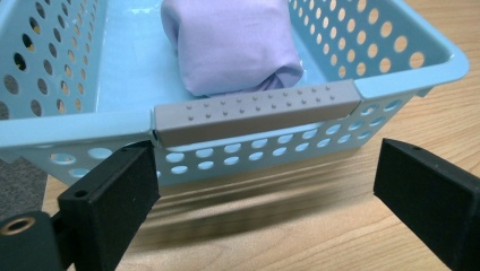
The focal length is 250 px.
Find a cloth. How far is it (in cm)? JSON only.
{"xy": [229, 35], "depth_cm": 15.3}
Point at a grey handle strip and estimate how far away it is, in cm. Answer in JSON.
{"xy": [205, 120], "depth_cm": 8.4}
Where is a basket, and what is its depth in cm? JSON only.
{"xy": [94, 95], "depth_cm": 18.8}
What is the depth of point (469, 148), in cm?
18.9
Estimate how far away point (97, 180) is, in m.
0.062
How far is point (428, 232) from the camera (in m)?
0.072
